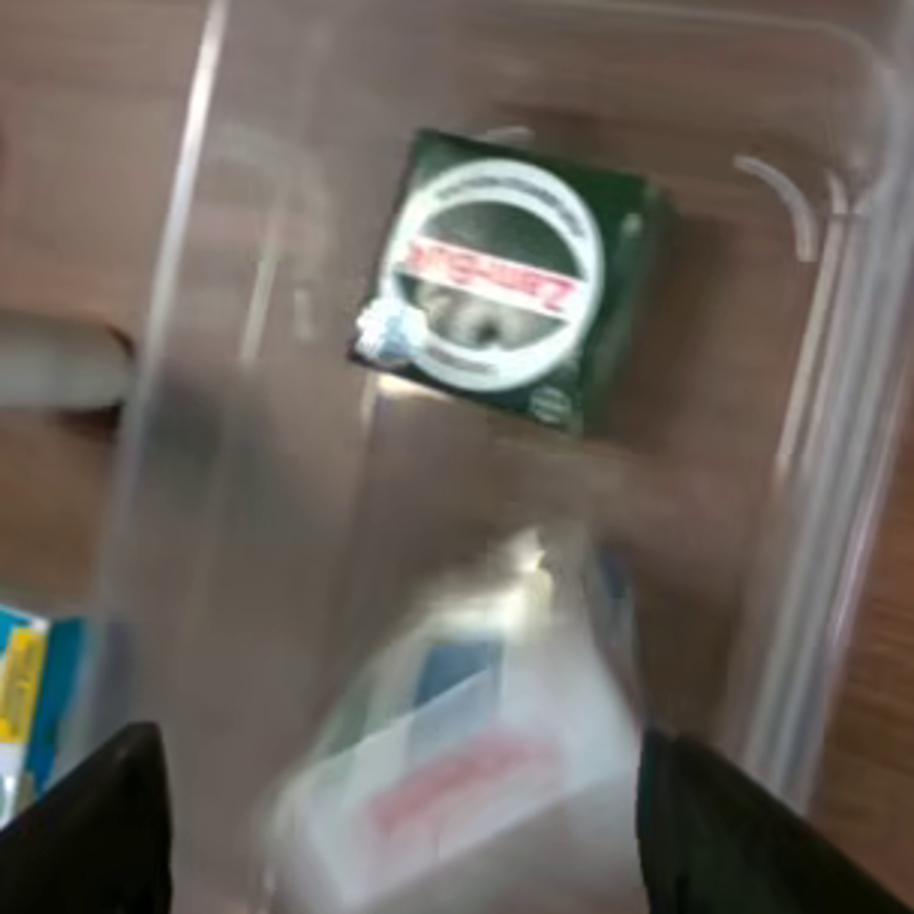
Query: Give your best guess for how wide the dark green ointment box is. Report lengths in inches.
Result: About 2.6 in.
Query: depth from camera for the dark green ointment box
Report lengths in inches.
Result: About 9.2 in.
